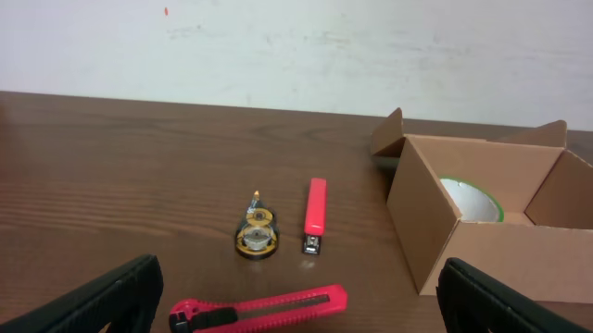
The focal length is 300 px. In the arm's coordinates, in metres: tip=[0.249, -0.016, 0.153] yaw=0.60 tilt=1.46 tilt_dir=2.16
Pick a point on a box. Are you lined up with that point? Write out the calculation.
Box: at (530, 249)
Going straight down, the gripper lands: below the image
Error right in the image ≈ 0.194 m
Error up in the image ≈ 0.103 m
Image right, in the arm's axes = (cos(yaw), sin(yaw)) = (cos(0.60), sin(0.60)) = (0.825, 0.565)
Image up, in the arm's axes = (-sin(yaw), cos(yaw)) = (-0.565, 0.825)
Move = error right × image right + error up × image up = 0.194 × (0.825, 0.565) + 0.103 × (-0.565, 0.825) = (0.102, 0.195) m
Target = tip + move = (0.249, -0.016) + (0.102, 0.195) = (0.351, 0.179) m
Distance to move = √(0.102² + 0.195²) = 0.220 m
Lined up (within 0.02 m)? 0.220 ≥ 0.02, so no
